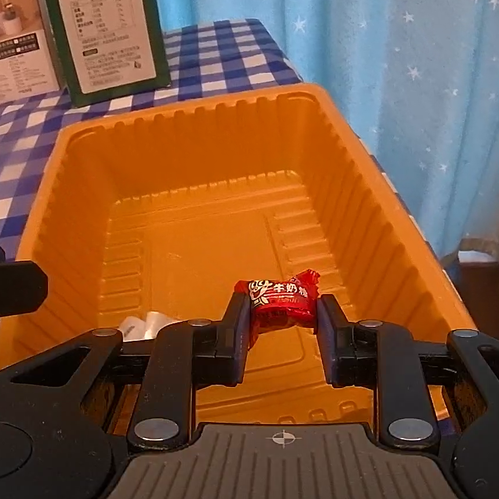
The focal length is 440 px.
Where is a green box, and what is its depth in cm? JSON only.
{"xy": [108, 26], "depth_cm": 42.6}
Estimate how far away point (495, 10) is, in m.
0.679
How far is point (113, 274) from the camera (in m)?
0.279
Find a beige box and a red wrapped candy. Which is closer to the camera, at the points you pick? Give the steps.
Beige box: pixel (6, 43), depth ≈ 47.0 cm
Red wrapped candy: pixel (284, 298), depth ≈ 14.2 cm
Comparison: 14.2 < 47.0
Closer to the camera: red wrapped candy
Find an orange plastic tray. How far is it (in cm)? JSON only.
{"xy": [64, 171], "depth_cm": 27.7}
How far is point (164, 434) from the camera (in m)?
0.054
